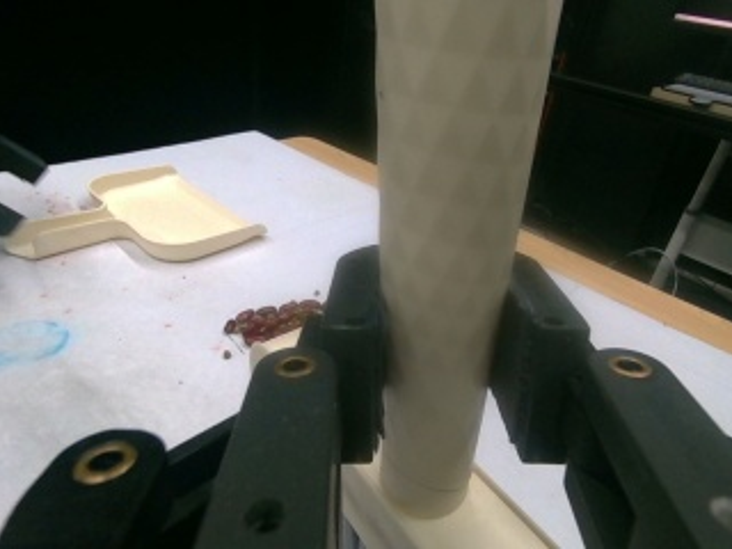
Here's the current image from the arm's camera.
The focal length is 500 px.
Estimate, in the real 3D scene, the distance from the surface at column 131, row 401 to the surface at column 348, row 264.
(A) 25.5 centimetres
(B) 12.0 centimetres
A

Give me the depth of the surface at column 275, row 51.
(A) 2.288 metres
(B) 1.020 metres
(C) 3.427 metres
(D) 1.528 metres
D

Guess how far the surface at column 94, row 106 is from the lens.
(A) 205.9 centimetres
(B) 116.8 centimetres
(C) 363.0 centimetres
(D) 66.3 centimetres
B

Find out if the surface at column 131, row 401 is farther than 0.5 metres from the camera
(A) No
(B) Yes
A

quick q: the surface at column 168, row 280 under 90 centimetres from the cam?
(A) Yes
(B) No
A

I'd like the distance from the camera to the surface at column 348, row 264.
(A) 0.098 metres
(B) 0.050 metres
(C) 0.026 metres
A

